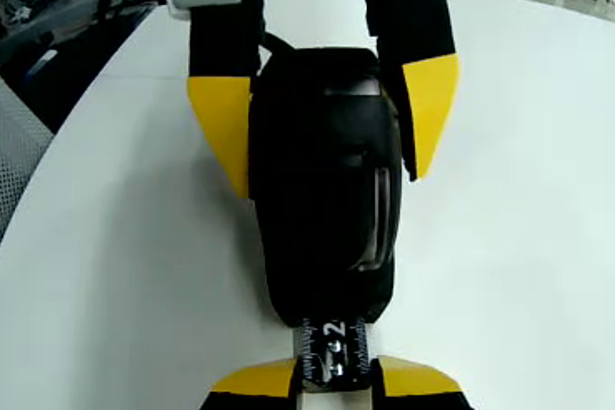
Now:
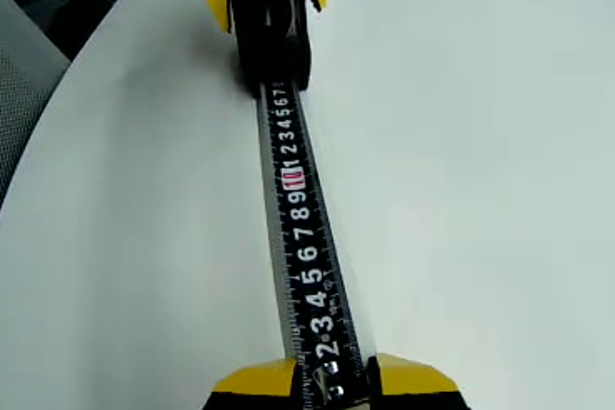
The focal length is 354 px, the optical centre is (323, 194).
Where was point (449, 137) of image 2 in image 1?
[563, 404]
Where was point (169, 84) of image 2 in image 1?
[165, 241]
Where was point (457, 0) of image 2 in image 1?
[566, 108]
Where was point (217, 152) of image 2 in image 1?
out of view
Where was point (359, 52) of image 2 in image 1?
[458, 224]
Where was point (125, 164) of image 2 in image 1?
[105, 390]
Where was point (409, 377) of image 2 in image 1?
on the gripper
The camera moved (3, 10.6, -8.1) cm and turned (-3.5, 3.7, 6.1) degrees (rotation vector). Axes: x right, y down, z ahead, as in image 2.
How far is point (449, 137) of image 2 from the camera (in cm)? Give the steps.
In image 1: (563, 404)
Lens distortion: too large to triangulate
Depth by eye ~ 19.8 cm
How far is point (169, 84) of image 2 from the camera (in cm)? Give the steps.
In image 1: (165, 241)
Lens distortion: too large to triangulate
Depth by eye ~ 24.1 cm
